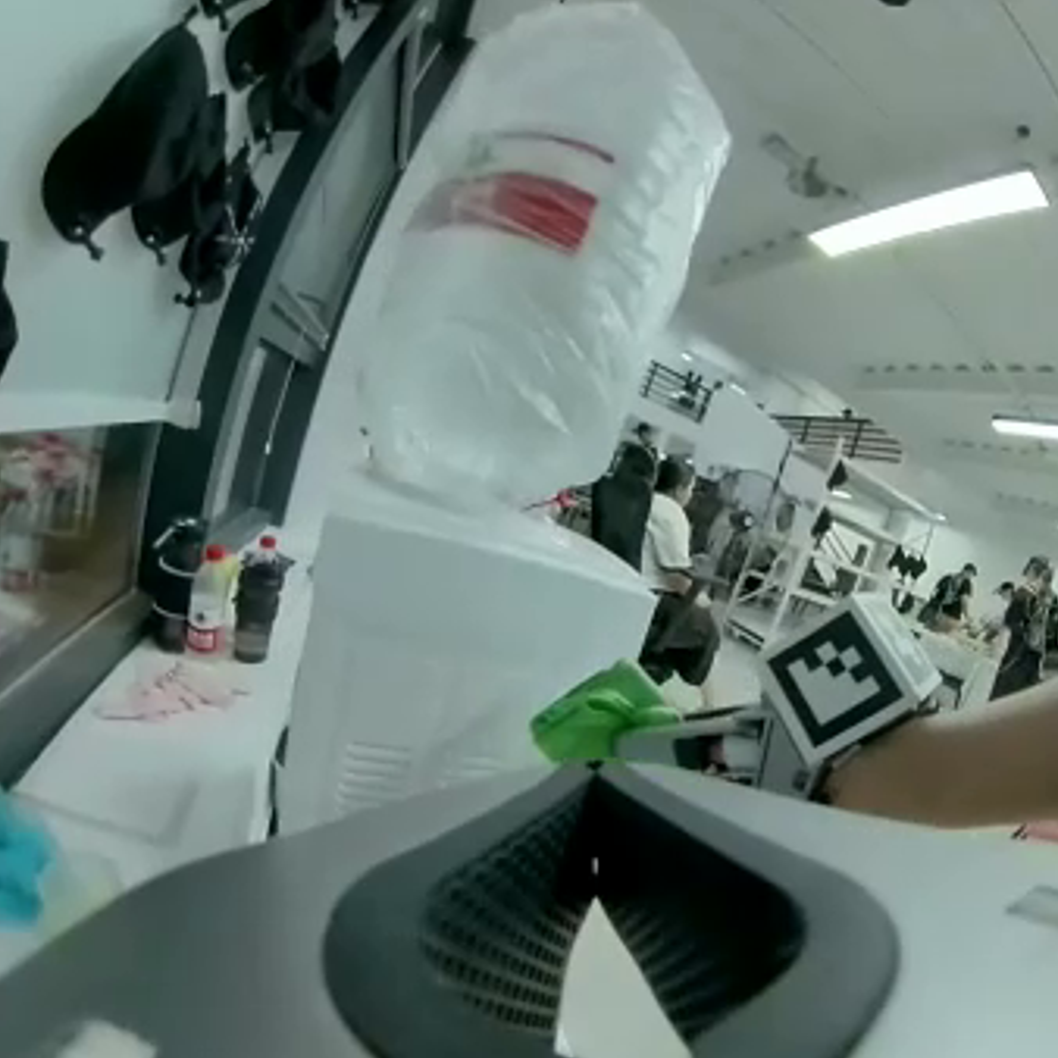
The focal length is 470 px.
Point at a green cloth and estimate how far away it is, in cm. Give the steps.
Pixel: (621, 702)
Edges: (543, 749), (656, 687)
Apparent size = √((656 − 543)² + (749 − 687)²) = 129 px
Real size ≈ 9.0 cm
Distance = focal length × real size / apparent size = 470 × 9.0 / 129 = 32.8 cm
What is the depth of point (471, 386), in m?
0.33
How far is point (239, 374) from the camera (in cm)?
76.9
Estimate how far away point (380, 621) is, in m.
0.32
